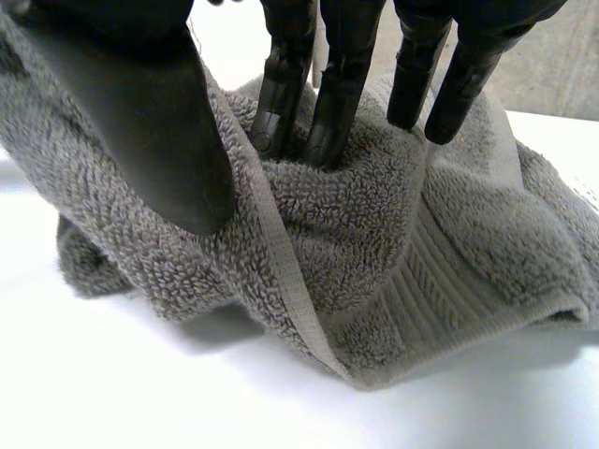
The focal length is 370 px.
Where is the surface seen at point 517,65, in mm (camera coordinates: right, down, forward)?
(358, -253, 593)

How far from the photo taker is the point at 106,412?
0.180 meters

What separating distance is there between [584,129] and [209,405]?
0.587 metres

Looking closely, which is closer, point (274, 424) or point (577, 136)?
point (274, 424)

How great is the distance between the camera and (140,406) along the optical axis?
0.595 feet

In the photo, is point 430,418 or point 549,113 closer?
point 430,418

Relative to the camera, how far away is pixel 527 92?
1.941 ft

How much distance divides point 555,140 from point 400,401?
0.447m

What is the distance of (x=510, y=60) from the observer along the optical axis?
0.597m

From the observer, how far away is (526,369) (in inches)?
7.22

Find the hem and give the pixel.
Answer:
[289, 280]

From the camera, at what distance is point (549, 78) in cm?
56.4

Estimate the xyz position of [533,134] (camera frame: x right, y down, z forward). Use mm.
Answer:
(321, -119, 496)

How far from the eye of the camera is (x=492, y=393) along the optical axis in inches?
6.90

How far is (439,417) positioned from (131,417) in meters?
0.146

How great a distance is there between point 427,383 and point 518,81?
0.599m

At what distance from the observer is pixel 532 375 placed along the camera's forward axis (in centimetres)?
18.1

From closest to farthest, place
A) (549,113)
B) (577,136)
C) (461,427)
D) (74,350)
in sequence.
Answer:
(461,427)
(74,350)
(577,136)
(549,113)
